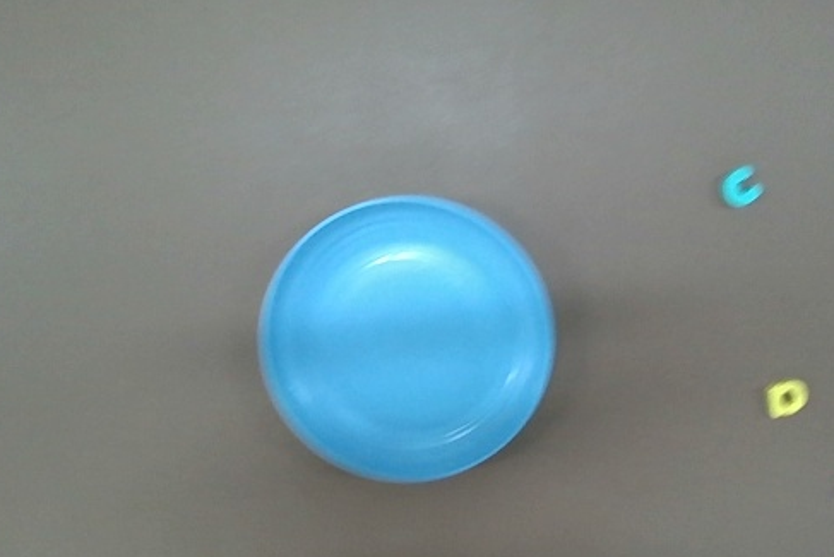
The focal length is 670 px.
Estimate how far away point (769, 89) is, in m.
0.44
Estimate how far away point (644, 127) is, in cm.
44.8
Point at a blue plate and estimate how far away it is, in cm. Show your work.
Pixel: (406, 324)
Endpoints: (276, 403), (537, 273)
Size in pixels = sqrt((537 - 276)^2 + (403 - 273)^2) = 292 px
True size: about 20.0 cm
Depth = focal length * true size / size in pixels = 670 * 20.0 / 292 = 45.9 cm
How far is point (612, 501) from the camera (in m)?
0.51
